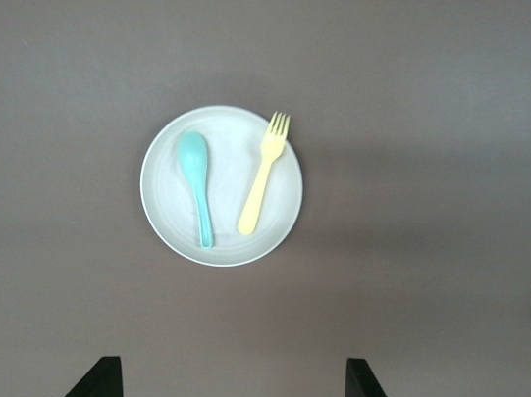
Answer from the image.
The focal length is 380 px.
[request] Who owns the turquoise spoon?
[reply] I can't tell from the photo who owns it.
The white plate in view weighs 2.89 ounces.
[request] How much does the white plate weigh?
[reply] 2.89 ounces
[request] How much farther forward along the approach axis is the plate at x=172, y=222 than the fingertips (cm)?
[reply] 33.4
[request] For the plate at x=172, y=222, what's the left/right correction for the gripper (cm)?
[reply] 10.1 left
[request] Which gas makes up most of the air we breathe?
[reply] Nitrogen
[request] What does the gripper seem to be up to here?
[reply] It seems to be arranging or picking up tableware, though nothing is in its grasp right now.
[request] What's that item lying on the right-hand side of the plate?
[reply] A pale yellow fork
